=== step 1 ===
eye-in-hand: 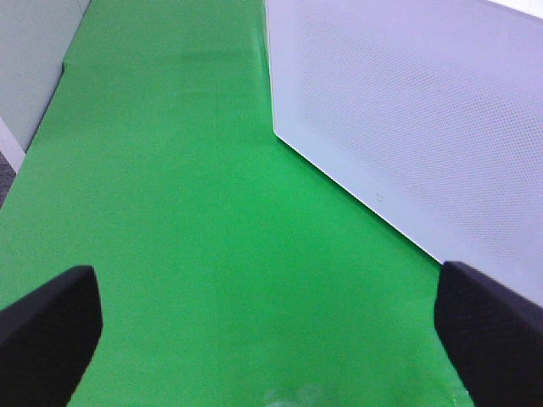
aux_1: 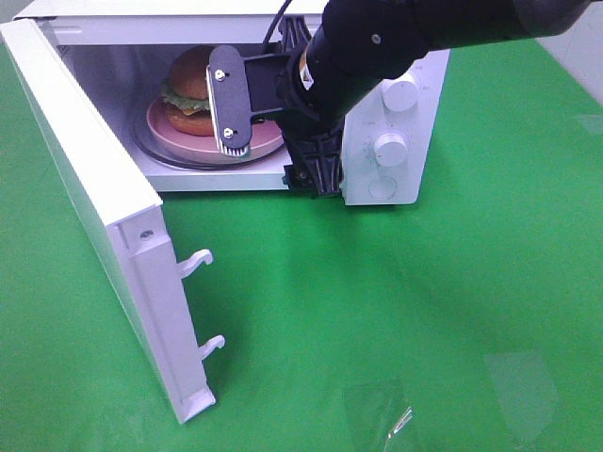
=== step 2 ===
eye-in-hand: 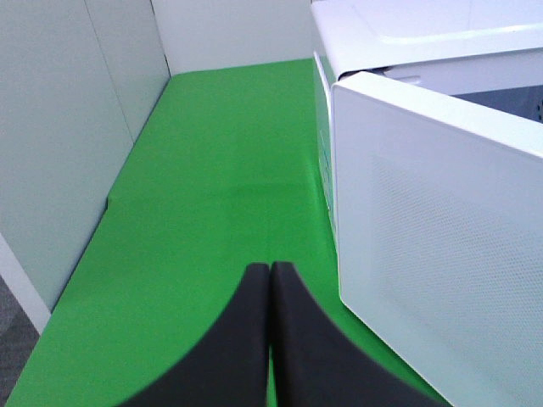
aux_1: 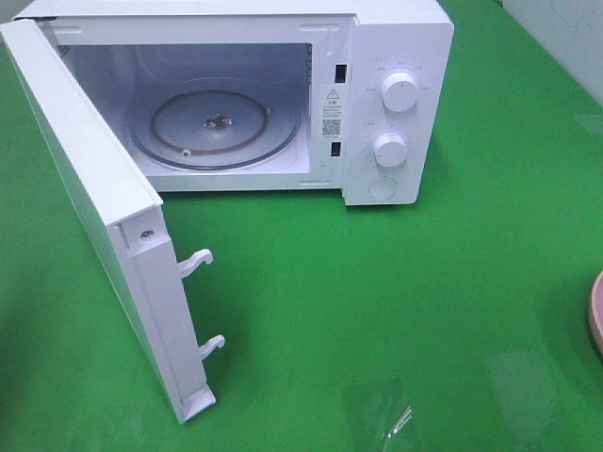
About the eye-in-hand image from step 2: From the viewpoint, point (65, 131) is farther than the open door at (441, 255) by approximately 357 mm.
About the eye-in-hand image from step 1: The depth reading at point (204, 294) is 411 mm.
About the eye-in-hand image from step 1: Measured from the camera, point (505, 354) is 92 mm away.
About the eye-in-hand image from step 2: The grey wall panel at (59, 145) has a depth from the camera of 633 mm.
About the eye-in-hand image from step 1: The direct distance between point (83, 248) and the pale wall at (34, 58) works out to 415 mm.
